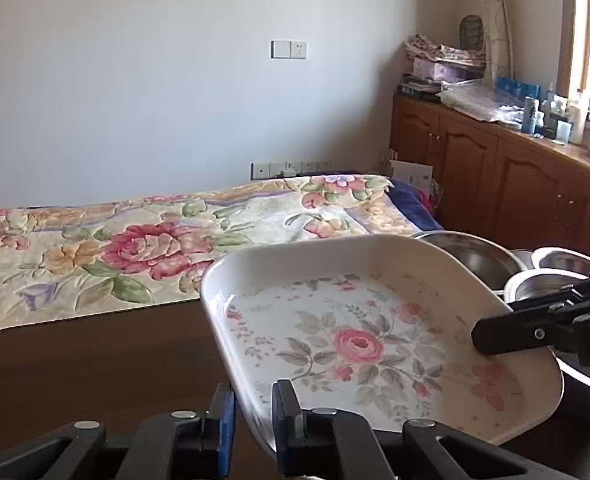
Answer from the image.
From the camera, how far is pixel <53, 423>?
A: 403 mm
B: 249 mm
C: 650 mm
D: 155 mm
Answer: B
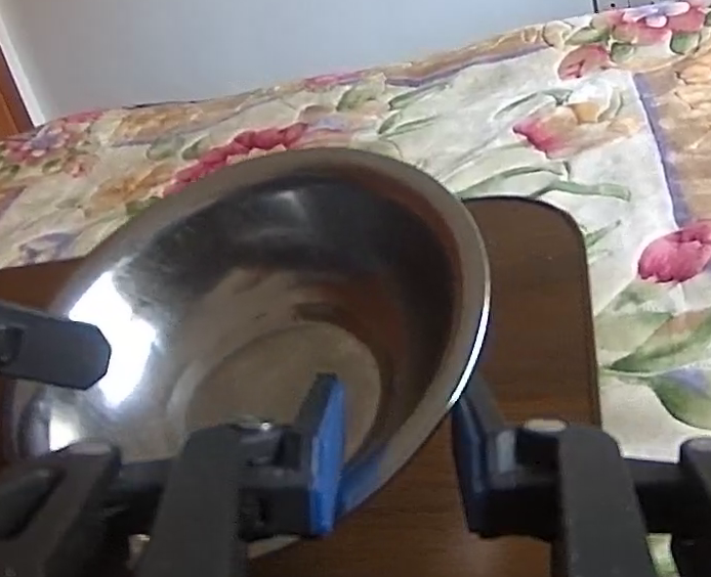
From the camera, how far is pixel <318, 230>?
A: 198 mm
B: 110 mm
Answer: A
